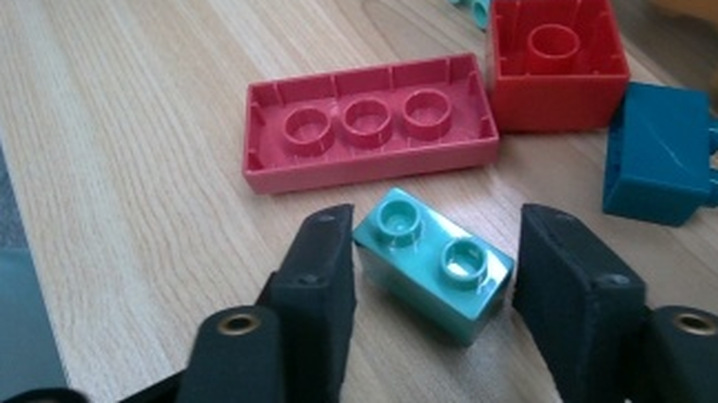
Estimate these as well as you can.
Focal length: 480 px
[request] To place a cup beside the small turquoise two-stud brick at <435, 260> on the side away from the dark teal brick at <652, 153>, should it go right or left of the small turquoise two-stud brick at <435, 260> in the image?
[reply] left
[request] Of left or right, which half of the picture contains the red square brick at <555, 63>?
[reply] right
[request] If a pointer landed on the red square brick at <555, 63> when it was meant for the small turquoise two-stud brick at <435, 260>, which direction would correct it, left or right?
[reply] left
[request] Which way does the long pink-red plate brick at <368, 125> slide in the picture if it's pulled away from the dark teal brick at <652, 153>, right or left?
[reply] left
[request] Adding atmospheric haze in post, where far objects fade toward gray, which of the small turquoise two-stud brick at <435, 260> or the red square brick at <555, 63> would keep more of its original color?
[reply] the small turquoise two-stud brick
